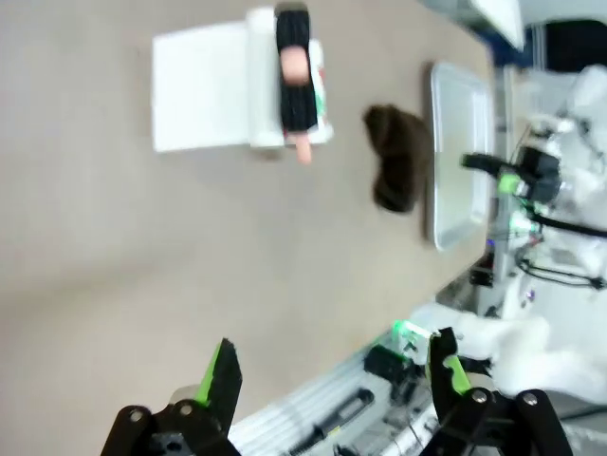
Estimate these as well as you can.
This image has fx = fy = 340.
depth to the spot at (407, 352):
88.0 centimetres.
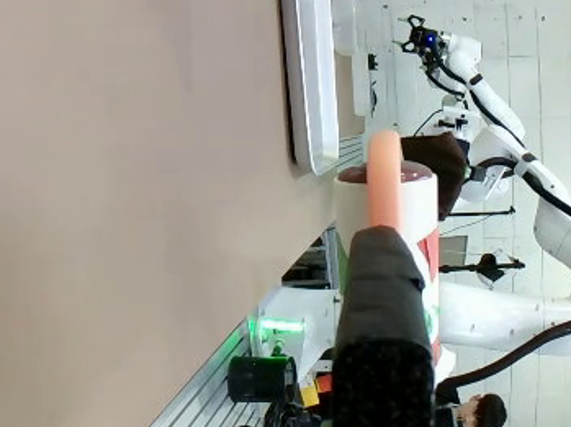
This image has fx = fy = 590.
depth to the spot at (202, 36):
53.6 centimetres.
